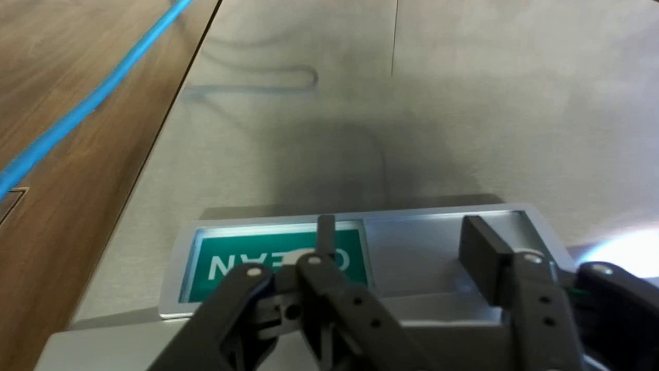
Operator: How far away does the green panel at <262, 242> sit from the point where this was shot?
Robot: About 18.2 centimetres
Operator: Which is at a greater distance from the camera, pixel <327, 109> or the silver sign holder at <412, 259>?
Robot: Pixel <327, 109>
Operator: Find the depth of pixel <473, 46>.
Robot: About 38.8 centimetres
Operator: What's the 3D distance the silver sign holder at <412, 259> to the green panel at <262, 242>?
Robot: About 7.1 centimetres
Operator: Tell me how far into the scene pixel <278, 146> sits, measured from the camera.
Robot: About 25.2 centimetres
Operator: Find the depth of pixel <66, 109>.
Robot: About 31.5 centimetres
